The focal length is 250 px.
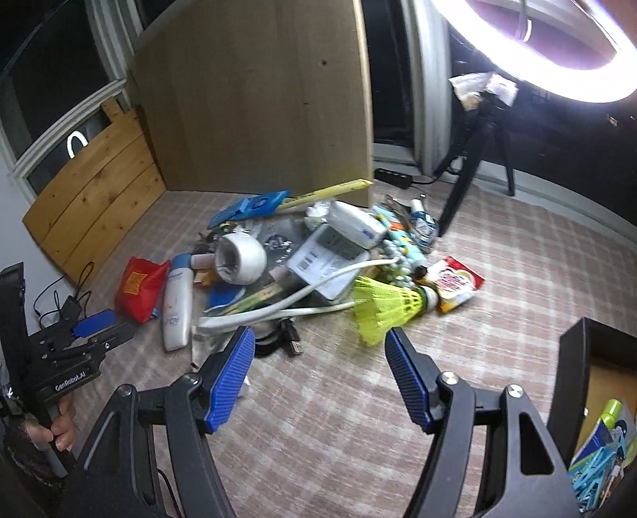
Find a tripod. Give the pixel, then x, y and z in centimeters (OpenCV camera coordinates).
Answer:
[469,159], at (17.5, -12.2, 22.6)

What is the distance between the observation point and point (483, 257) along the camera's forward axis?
250 millimetres

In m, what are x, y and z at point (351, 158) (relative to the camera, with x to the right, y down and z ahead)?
(0.043, -0.141, 0.299)

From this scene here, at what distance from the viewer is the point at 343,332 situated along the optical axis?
236 mm

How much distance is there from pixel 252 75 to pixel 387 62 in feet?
0.69

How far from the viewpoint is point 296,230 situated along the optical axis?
33.2cm

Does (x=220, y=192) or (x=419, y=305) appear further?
(x=220, y=192)

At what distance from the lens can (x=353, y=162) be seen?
0.30 meters

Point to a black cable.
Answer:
[279, 338]

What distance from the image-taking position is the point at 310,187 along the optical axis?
0.36 metres

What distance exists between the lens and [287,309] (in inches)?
9.64

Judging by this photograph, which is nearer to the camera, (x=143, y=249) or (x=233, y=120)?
(x=233, y=120)

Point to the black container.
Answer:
(573, 358)

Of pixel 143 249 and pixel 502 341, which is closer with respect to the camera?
pixel 502 341

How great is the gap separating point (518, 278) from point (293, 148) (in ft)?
1.14

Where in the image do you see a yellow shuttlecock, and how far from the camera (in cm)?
(382,306), 19.1 cm

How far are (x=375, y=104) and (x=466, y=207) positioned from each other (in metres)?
0.23

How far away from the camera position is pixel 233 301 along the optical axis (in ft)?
0.86

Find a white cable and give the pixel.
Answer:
(279, 306)

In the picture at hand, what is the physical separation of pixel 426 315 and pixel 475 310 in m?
0.06

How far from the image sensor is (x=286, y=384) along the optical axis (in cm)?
21.3

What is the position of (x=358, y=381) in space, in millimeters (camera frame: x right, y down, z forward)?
(36, 105, 203)
